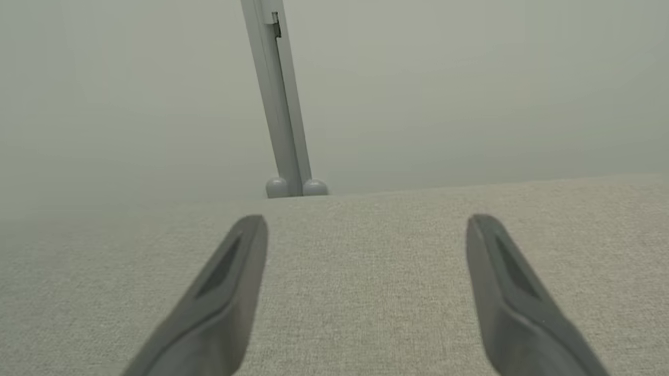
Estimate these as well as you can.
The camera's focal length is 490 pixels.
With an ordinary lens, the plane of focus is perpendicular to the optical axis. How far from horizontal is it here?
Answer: 65 deg
